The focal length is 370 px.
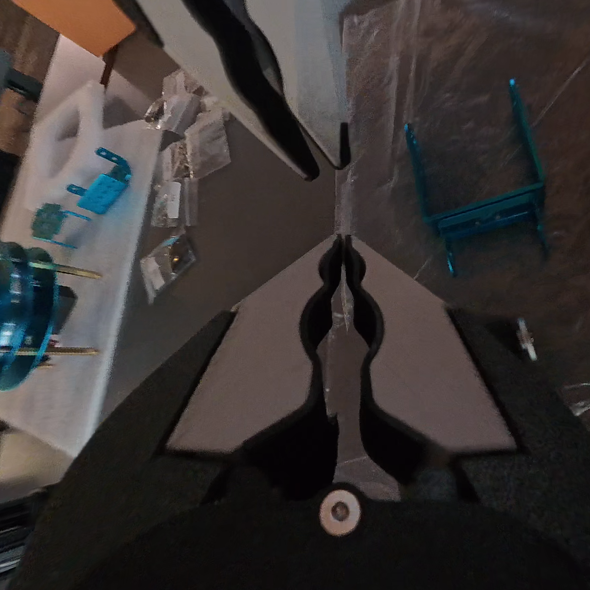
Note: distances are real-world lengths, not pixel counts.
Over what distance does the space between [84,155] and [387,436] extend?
1.427ft

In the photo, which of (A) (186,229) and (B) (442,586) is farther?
(A) (186,229)

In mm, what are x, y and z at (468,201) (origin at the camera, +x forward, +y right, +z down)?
(185, 94, -50)

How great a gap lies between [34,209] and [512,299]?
0.494 metres

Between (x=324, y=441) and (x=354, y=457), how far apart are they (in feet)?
0.064

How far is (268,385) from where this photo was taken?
7.8 centimetres

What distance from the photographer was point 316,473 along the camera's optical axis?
0.699 feet

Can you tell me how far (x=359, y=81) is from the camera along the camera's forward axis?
9.48 inches

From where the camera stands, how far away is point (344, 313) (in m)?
0.219

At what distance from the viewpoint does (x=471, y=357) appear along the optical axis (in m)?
0.078

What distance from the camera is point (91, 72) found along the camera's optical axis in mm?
478

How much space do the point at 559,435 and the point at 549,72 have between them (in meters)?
0.199

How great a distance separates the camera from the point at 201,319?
0.947 ft

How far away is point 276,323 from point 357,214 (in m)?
0.150

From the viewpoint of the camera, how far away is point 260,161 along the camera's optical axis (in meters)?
0.282

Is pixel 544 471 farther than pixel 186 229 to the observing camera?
No

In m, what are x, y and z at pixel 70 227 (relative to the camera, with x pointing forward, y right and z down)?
(0.420, -0.230, -0.072)

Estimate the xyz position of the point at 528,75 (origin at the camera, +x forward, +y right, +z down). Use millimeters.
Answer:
(176, 126, -118)

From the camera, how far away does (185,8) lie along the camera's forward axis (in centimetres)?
11.3

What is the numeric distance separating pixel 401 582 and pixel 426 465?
23 millimetres
